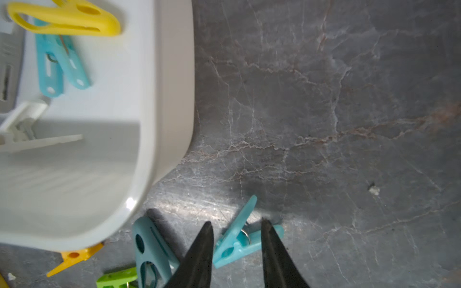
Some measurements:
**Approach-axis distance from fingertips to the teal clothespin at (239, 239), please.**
1.2cm

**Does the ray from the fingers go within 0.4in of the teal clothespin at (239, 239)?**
No

